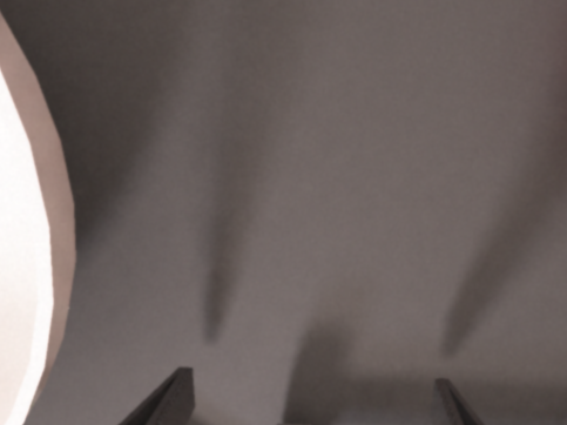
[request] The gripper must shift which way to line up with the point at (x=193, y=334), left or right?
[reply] left
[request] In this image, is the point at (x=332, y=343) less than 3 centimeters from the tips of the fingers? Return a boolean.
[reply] true
